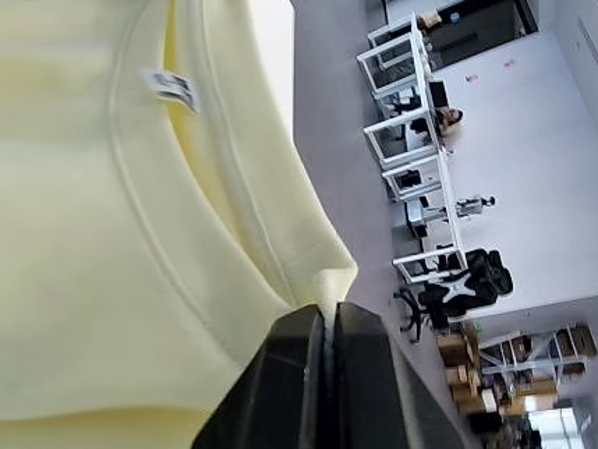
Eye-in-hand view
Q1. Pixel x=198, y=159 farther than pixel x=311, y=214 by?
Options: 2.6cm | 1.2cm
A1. 2.6cm

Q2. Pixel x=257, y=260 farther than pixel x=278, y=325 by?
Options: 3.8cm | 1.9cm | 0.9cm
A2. 3.8cm

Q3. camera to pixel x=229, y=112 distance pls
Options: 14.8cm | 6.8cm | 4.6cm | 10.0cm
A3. 14.8cm

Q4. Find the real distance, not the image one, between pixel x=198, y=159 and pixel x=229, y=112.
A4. 1.9cm

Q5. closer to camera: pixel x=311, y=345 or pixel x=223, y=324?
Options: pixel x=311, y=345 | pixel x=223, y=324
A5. pixel x=311, y=345

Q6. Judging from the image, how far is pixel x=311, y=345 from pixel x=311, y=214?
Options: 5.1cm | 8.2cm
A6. 5.1cm

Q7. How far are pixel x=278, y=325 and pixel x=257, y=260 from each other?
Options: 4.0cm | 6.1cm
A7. 4.0cm

